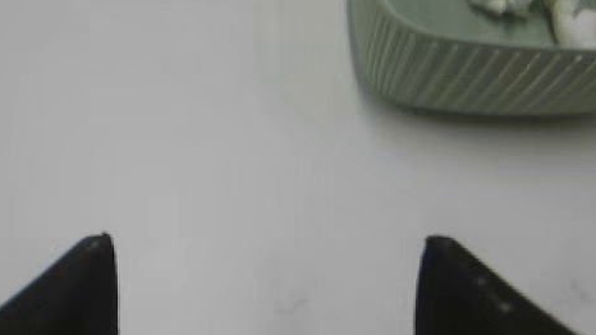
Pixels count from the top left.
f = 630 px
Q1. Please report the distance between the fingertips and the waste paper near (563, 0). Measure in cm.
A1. About 39.6 cm.

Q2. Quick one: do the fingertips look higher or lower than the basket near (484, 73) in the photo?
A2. Lower.

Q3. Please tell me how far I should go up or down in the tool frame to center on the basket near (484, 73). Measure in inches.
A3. Down by 1.0 in.

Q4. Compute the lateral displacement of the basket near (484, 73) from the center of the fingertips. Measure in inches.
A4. Right by 4.7 in.

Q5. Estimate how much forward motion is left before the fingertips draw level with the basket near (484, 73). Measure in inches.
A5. About 9.0 in.

